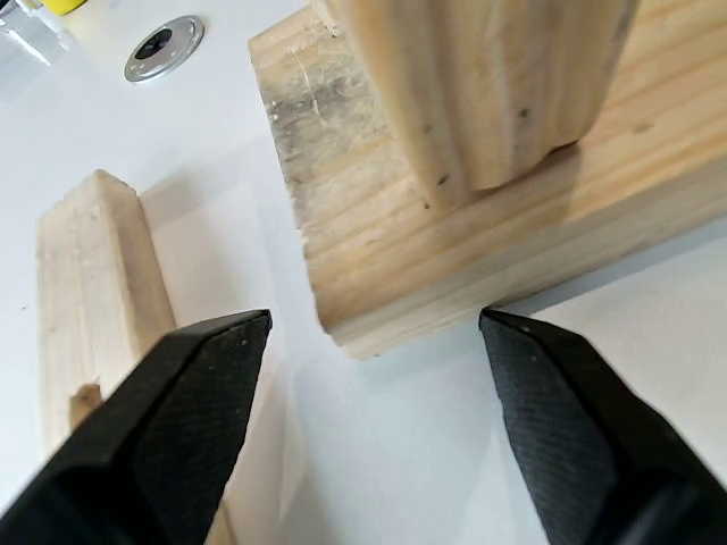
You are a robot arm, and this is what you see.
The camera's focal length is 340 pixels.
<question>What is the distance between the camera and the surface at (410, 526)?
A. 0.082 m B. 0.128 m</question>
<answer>A</answer>
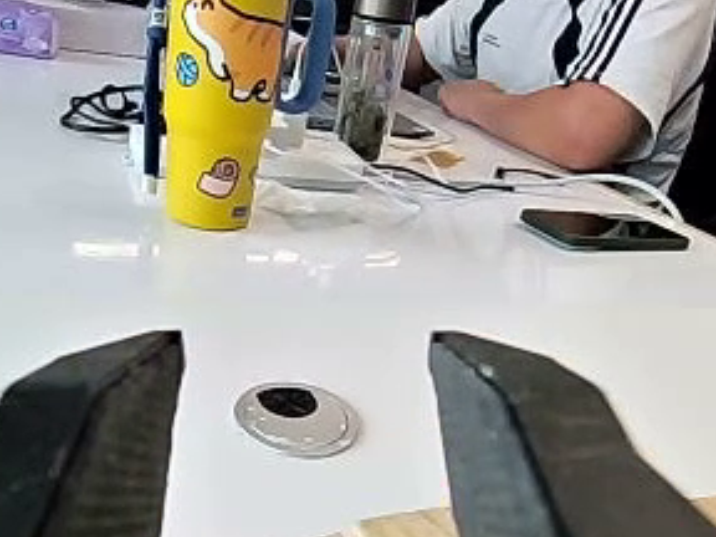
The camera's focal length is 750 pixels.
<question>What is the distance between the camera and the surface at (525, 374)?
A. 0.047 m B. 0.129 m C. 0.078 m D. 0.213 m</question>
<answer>C</answer>
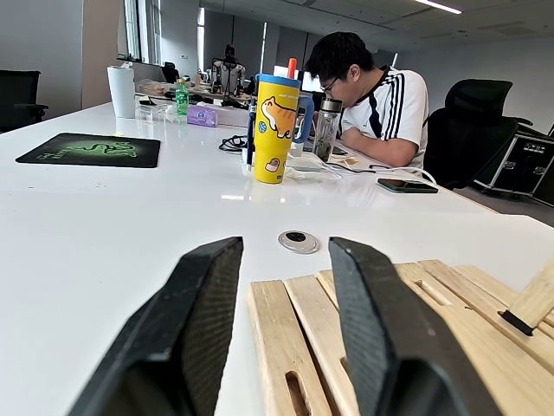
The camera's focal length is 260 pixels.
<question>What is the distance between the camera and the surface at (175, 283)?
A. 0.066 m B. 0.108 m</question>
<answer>A</answer>
